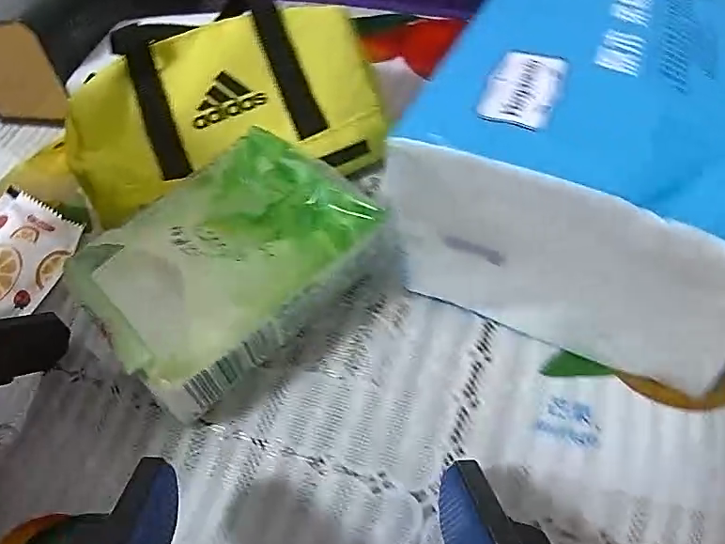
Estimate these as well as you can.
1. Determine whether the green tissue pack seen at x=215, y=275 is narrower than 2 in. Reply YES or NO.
NO.
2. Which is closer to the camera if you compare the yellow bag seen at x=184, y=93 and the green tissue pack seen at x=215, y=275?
green tissue pack
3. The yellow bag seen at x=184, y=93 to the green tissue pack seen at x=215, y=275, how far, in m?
0.084
